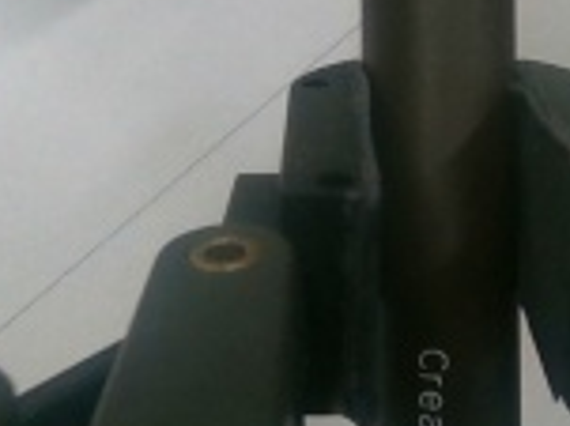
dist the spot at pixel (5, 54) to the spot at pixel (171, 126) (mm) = 55
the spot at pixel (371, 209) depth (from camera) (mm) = 81
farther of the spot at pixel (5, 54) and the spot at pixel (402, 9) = spot at pixel (5, 54)
